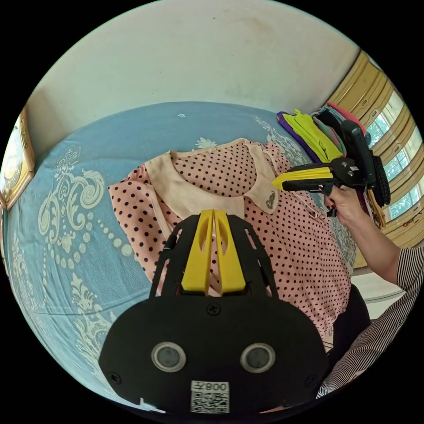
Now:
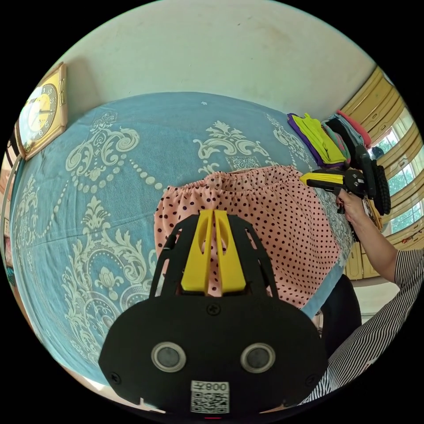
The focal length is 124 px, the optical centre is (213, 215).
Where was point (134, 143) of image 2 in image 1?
[99, 193]
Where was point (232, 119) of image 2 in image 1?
[218, 131]
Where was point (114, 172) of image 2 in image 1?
[85, 241]
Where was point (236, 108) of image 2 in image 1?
[220, 116]
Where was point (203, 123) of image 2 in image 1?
[183, 145]
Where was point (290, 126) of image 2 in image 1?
[282, 128]
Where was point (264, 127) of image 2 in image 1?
[256, 135]
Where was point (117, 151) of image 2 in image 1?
[82, 207]
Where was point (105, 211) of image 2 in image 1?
[90, 292]
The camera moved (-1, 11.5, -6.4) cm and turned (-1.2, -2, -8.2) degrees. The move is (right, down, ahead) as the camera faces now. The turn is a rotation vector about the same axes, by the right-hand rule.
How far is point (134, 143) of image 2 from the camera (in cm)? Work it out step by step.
In image 1: (99, 193)
Lens distortion: too large to triangulate
Estimated depth ≈ 27.0 cm
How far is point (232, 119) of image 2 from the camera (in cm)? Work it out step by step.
In image 1: (218, 131)
Lens distortion: too large to triangulate
Estimated depth ≈ 41.7 cm
